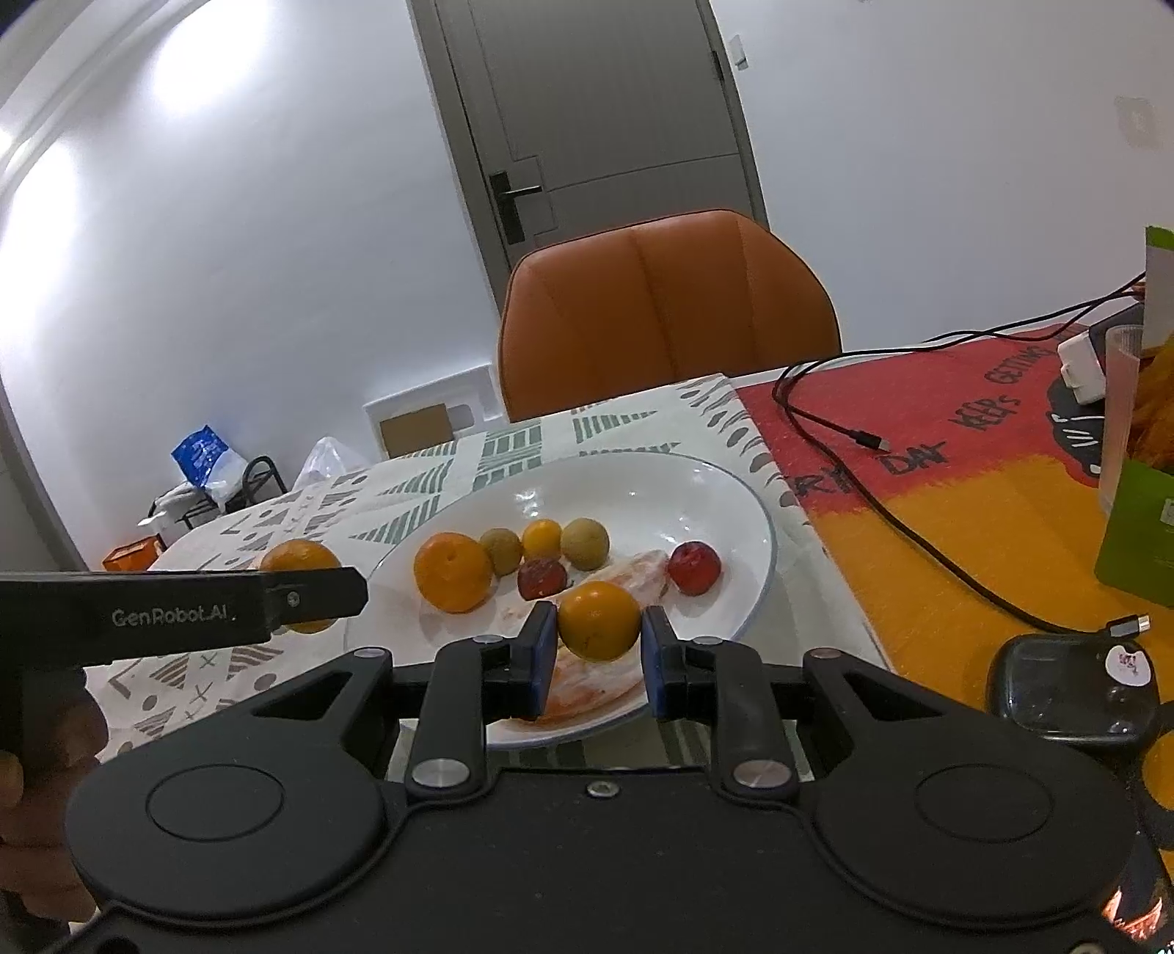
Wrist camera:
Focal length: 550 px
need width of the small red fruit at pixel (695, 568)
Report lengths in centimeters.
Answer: 2.3 centimeters
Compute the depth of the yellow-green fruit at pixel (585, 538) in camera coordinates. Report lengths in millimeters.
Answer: 280 millimeters
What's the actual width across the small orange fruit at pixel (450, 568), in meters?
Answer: 0.043 meters
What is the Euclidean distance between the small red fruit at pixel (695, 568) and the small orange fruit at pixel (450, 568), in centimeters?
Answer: 12.2 centimeters
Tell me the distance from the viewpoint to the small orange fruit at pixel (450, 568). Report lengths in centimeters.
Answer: 26.9 centimeters
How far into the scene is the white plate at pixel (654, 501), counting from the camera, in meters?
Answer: 0.297 meters
